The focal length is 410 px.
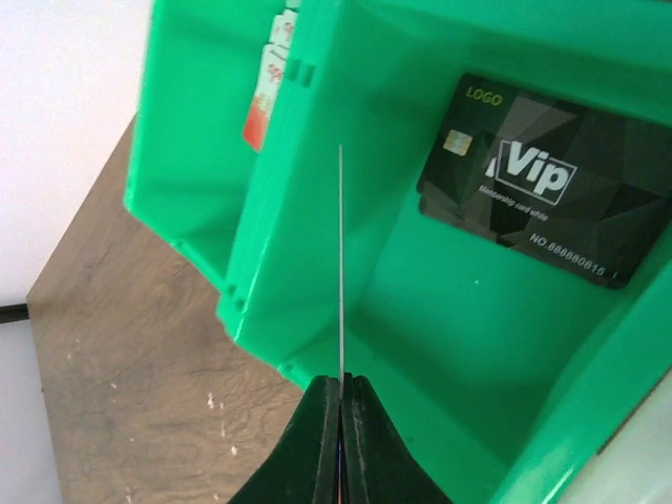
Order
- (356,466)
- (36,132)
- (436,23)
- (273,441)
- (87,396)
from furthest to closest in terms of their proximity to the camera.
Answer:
(87,396) → (36,132) → (273,441) → (436,23) → (356,466)

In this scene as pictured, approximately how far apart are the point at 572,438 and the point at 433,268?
4.34 inches

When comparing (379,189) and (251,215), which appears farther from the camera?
(379,189)

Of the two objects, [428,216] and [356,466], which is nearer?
[356,466]

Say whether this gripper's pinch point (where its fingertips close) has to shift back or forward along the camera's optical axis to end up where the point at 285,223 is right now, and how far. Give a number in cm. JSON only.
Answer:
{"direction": "forward", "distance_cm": 5.6}

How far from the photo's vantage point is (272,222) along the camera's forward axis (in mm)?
148

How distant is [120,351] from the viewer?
1.576 ft

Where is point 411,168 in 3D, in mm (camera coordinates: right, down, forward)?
(35, -38, 188)

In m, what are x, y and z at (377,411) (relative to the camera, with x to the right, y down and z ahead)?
(0.008, 0.029, 0.073)

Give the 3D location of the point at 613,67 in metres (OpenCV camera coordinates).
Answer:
(0.061, -0.040, 0.089)

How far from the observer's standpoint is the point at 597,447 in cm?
8.4

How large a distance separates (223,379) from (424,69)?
0.276 m

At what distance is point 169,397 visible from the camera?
15.75 inches

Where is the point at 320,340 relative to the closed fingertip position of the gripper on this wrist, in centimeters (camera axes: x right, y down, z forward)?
(-0.8, 1.2, 11.7)

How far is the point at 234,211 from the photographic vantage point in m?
0.283

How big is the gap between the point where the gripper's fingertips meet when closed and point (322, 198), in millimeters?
83

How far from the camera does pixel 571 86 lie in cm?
14.1

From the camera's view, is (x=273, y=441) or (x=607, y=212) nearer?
(x=607, y=212)

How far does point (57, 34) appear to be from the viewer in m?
0.299

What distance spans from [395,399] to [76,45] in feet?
1.131

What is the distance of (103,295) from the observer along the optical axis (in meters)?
0.505

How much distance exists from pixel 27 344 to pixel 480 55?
3.245 feet

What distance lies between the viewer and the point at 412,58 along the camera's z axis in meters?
0.148

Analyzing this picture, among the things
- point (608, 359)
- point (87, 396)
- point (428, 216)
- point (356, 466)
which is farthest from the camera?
point (87, 396)

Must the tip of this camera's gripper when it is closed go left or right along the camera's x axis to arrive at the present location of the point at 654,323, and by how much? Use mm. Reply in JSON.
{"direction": "right", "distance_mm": 60}

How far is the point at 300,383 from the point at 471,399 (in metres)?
0.080

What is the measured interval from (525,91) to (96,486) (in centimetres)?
72.4
